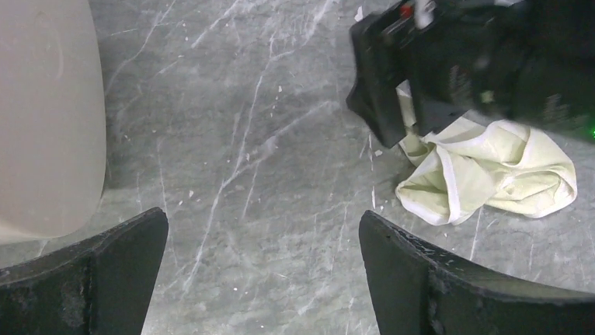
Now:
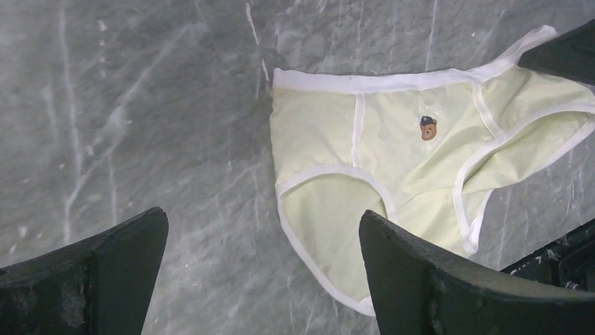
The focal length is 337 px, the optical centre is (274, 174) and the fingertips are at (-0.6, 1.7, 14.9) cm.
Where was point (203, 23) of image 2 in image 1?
[338, 102]
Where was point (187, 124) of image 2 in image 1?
[311, 159]
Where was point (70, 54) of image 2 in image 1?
[257, 99]
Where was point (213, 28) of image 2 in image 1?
[343, 107]
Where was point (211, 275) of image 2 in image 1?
[295, 273]
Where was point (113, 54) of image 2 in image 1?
[280, 105]
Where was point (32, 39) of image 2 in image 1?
[241, 86]
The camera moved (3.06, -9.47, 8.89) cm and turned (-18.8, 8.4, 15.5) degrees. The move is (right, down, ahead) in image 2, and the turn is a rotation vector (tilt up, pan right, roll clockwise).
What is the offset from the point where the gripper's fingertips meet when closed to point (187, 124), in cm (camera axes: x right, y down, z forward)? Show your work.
Match in image 1: (311, 159)
Lens distortion: small
Without the rotation = (311, 159) rotated by (18.8, -8.4, -15.5) degrees = (241, 40)
Disparity in y = 40 − 124 = -84 px
Pixels from centre = 40 − 174 = -134 px
Depth = (focal length × move down − pixels from centre × move ahead) / disparity = (337 × (-9.47) − (-134) × 8.89) / (-84) = (-3191.39 − (-1191.26)) / (-84) = -2000.13 / (-84) = 23.8 cm
Right of the camera = (x − centre x) × depth / focal length = (187 − 274) × 23.8 / 337 = -6.1 cm
Down from the camera = (y − centre y) × depth / focal length = (124 − 174) × 23.8 / 337 = -3.5 cm
From the fingertips = (right, down, depth) − fingertips = (-6.1, -3.5, 23.8) − (-0.6, 1.7, 14.9) = (-5.5, -5.2, 8.9) cm
Would closing now pinch that exact spot? no
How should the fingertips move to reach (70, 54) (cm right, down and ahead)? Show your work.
Match in image 1: (257, 99)
Lens distortion: small
Without the rotation = (257, 99) rotated by (18.8, -8.4, -15.5) degrees = (161, -17)
Disparity in x = 161 − 70 = 91 px
Pixels from centre = 161 − 274 = -113 px
Depth = (focal length × move right − pixels from centre × move ahead) / disparity = (337 × 3.06 − (-113) × 8.89) / 91 = (1031.22 − (-1004.57)) / 91 = 2035.79 / 91 = 22.4 cm
Right of the camera ≈ -13.8 cm
Down from the camera ≈ -8.0 cm
From the fingertips = (right, down, depth) − fingertips = (-13.8, -8.0, 22.4) − (-0.6, 1.7, 14.9) = (-13.2, -9.7, 7.5) cm
Would closing now pinch that exact spot? no
